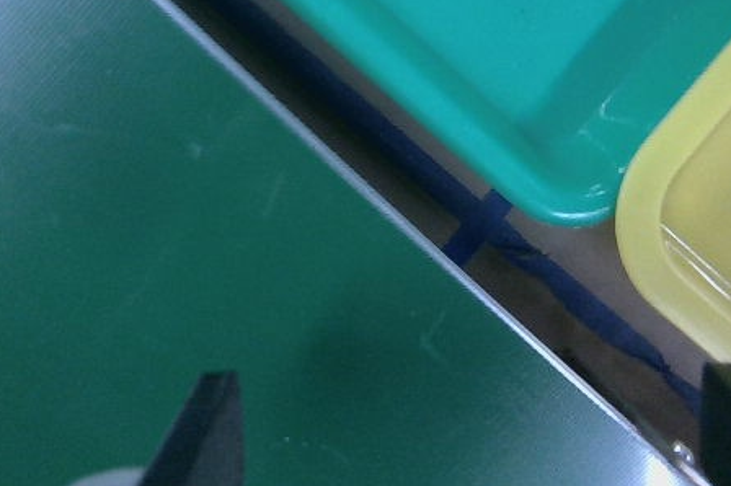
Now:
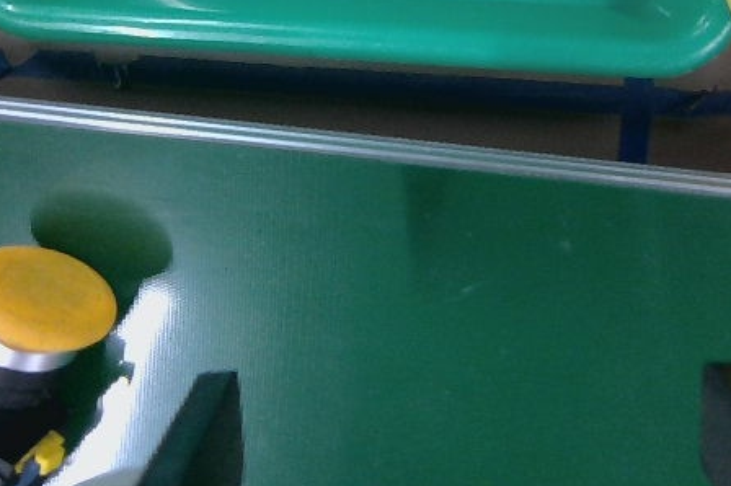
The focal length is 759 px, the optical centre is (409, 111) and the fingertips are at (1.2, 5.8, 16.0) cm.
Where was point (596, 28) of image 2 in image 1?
[497, 131]
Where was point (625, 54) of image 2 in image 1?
[508, 170]
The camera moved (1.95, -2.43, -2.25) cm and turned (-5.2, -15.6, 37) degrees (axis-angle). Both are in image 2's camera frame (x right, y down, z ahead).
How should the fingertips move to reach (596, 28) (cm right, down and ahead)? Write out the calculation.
In image 1: (497, 131)
Lens distortion: small
Without the rotation = (497, 131) rotated by (5.2, 15.6, -37) degrees = (676, -64)
Disparity in y = -64 - 28 = -92 px
Pixels from centre = -64 - 111 = -175 px
Depth = (focal length · move down - pixels from centre · move ahead) / disparity = (759 · (-2.43) - (-175) · (-2.25)) / (-92) = (-1844.37 - 393.75) / (-92) = -2238.12 / (-92) = 24.3 cm
Right of the camera = (x - centre x) · depth / focal length = (596 - 409) · 24.3 / 759 = 6.0 cm
Down from the camera = (y - centre y) · depth / focal length = (28 - 111) · 24.3 / 759 = -2.7 cm
From the fingertips = (right, down, depth) - fingertips = (6.0, -2.7, 24.3) - (1.2, 5.8, 16.0) = (4.8, -8.5, 8.3) cm
Would closing now pinch that exact spot? no
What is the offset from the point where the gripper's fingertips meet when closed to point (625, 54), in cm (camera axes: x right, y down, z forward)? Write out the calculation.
In image 1: (508, 170)
Lens distortion: small
Without the rotation = (508, 170) rotated by (5.2, 15.6, -37) degrees = (712, -38)
Disparity in y = -38 - 54 = -92 px
Pixels from centre = -38 - 111 = -149 px
Depth = (focal length · move down - pixels from centre · move ahead) / disparity = (759 · (-2.43) - (-149) · (-2.25)) / (-92) = (-1844.37 - 335.25) / (-92) = -2179.62 / (-92) = 23.7 cm
Right of the camera = (x - centre x) · depth / focal length = (625 - 409) · 23.7 / 759 = 6.7 cm
Down from the camera = (y - centre y) · depth / focal length = (54 - 111) · 23.7 / 759 = -1.8 cm
From the fingertips = (right, down, depth) - fingertips = (6.7, -1.8, 23.7) - (1.2, 5.8, 16.0) = (5.5, -7.6, 7.7) cm
Would closing now pinch that exact spot? no
